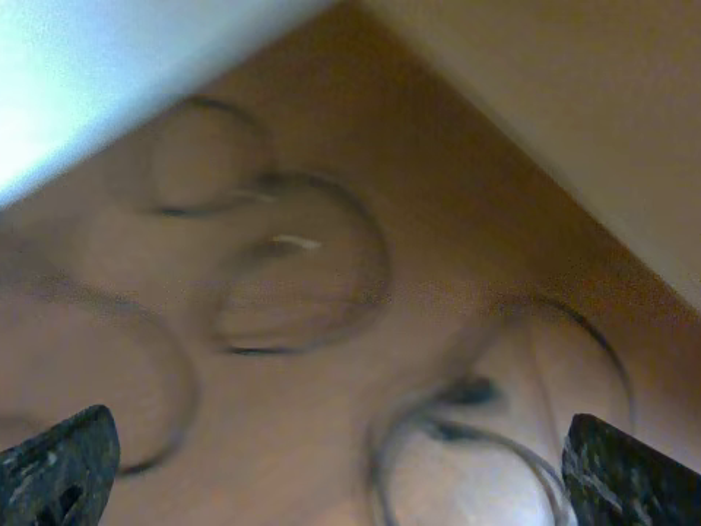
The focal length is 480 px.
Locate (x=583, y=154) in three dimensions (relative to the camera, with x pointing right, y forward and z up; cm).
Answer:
(22.1, 44.9, 10.3)

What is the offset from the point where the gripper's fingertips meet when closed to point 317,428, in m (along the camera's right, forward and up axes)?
(-0.026, 0.302, -0.104)

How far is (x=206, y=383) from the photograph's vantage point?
405mm

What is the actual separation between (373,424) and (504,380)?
121mm

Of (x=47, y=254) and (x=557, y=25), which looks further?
(x=47, y=254)

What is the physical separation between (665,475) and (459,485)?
1.168 ft

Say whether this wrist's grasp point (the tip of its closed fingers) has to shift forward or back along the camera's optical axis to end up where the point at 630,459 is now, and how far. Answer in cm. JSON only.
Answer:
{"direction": "back", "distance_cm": 2.0}

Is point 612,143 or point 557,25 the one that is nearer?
point 557,25

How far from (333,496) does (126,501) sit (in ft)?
0.546

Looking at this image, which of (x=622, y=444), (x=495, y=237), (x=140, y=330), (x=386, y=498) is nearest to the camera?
(x=622, y=444)

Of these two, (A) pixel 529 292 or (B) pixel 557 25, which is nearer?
(B) pixel 557 25

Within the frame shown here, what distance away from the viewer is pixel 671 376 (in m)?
0.422

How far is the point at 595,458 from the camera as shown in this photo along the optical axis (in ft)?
0.277

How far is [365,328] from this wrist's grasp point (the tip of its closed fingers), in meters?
0.331

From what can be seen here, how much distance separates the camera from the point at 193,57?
1.610ft

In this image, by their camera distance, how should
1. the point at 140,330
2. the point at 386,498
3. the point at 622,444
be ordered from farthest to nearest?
the point at 140,330 > the point at 386,498 > the point at 622,444

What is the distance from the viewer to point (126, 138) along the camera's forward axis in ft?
1.560

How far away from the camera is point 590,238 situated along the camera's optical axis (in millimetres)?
460

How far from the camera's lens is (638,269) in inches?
17.84

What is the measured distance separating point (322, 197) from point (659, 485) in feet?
1.352

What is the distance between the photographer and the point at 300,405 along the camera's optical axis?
0.402 m

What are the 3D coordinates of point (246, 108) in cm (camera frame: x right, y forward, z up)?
(-10.9, 49.1, 16.0)

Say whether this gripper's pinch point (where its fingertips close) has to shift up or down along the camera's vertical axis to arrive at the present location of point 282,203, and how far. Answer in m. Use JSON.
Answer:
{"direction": "up", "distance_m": 0.092}

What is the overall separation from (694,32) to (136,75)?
1.516 feet

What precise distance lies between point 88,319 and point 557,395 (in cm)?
41.9

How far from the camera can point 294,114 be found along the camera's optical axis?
490 millimetres

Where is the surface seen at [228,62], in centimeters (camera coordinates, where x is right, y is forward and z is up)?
(-13.2, 50.8, 21.7)
